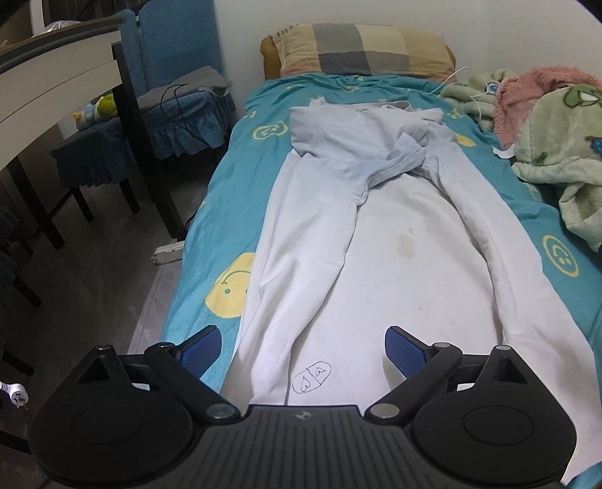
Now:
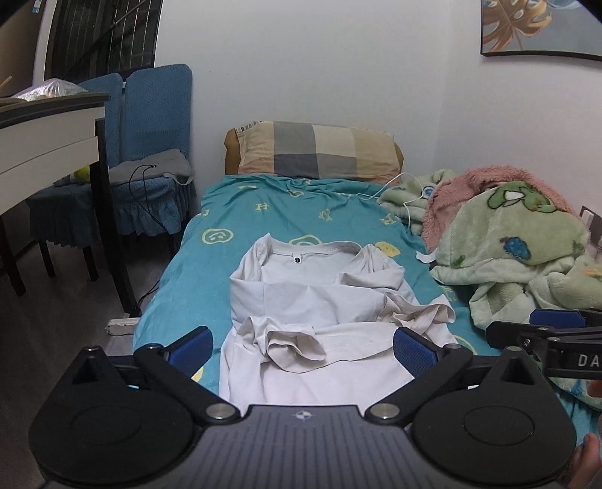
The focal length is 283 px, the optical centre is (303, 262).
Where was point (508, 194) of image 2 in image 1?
[583, 95]
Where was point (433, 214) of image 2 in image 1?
[503, 110]
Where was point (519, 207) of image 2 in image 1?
[597, 109]
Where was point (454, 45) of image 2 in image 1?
out of view
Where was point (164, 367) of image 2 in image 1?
on the gripper
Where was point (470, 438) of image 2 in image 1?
on the gripper
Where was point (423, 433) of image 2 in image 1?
on the gripper
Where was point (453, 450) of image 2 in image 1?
on the gripper
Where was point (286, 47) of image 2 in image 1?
out of view
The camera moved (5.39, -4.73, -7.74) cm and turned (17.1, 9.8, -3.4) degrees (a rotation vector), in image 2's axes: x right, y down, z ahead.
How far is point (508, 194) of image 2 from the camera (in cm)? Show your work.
Match in image 1: (583, 95)
Lens distortion: too large to triangulate
Depth by eye ≈ 54.7 cm
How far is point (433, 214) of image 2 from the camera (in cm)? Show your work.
Match in image 1: (503, 110)
Lens distortion: too large to triangulate
Depth by eye ≈ 74.9 cm
